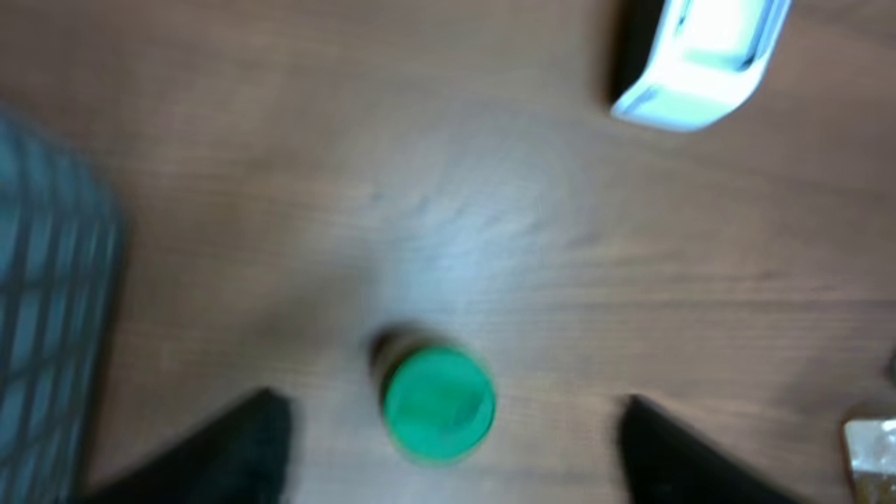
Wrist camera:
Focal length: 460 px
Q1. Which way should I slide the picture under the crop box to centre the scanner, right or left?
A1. left

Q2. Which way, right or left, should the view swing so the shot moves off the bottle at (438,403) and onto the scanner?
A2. right

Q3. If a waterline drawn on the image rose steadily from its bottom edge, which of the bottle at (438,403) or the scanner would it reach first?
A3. the bottle

